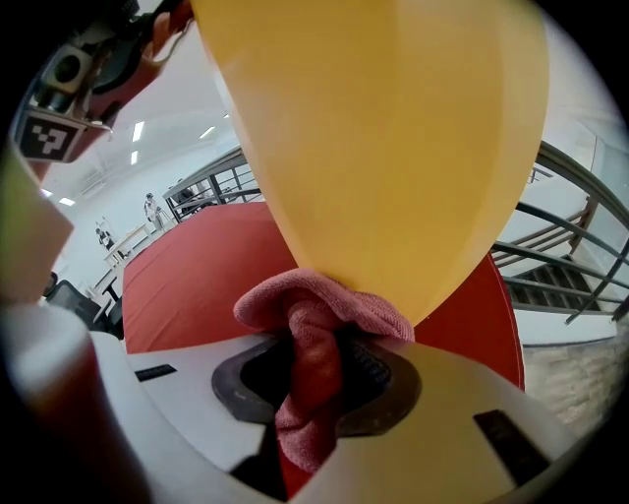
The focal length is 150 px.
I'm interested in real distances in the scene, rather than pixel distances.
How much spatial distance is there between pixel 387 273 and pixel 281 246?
219 millimetres

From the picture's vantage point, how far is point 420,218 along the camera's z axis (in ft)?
0.16

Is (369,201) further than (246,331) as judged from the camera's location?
No

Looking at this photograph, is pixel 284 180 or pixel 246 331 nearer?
pixel 284 180

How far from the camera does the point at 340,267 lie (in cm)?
7.0

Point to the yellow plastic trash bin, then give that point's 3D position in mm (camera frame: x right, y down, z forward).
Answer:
(393, 137), at (23, -36, 36)

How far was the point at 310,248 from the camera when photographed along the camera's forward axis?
0.07 m

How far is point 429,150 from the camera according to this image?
36 millimetres

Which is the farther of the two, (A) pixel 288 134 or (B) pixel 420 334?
(B) pixel 420 334

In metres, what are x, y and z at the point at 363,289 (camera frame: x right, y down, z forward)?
(0.025, 0.020, 0.078)

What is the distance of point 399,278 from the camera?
0.225 ft

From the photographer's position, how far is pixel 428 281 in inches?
2.67

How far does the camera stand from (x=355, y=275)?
7.2 centimetres

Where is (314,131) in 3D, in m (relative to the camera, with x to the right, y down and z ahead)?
(-0.001, -0.038, 0.039)

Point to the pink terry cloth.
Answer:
[324, 296]

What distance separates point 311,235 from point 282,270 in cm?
16.1

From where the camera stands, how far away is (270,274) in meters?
0.21

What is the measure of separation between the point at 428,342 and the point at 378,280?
4.01 inches

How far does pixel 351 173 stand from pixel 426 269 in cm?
5.7
